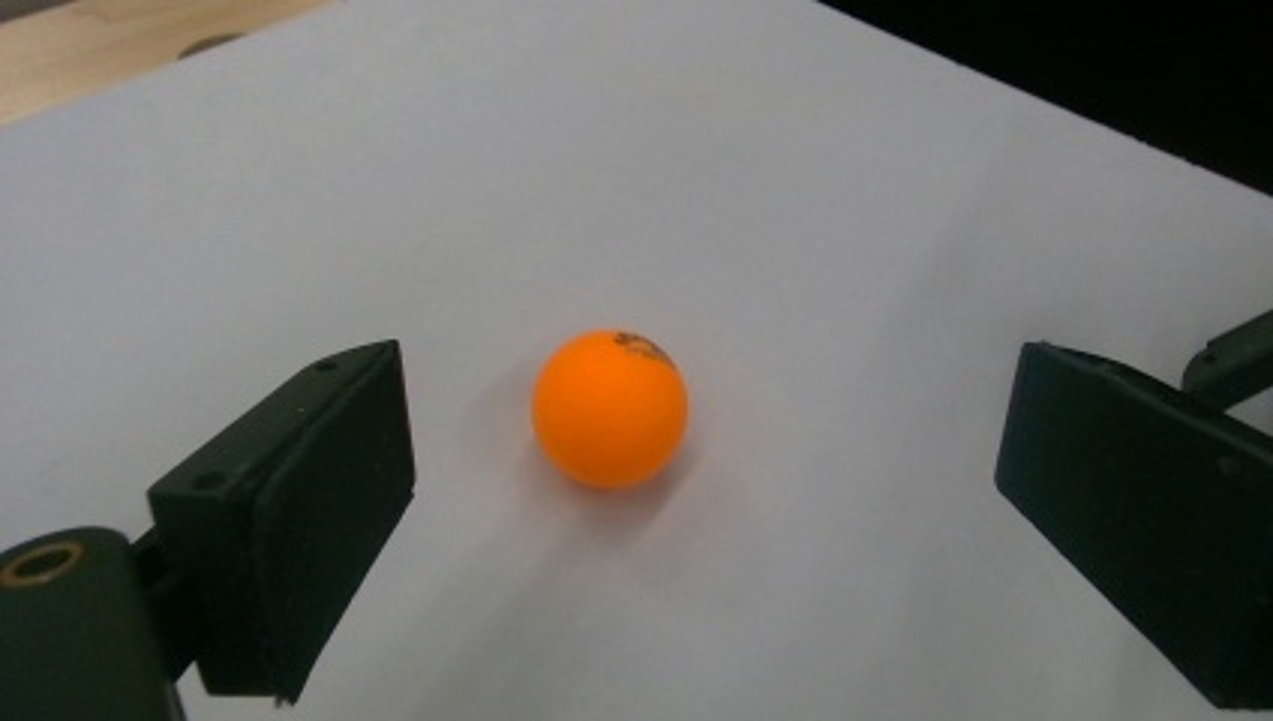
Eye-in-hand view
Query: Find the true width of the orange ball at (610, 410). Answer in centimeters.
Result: About 3.9 centimeters.
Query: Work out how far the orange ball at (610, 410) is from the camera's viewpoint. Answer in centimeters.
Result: About 15.5 centimeters.
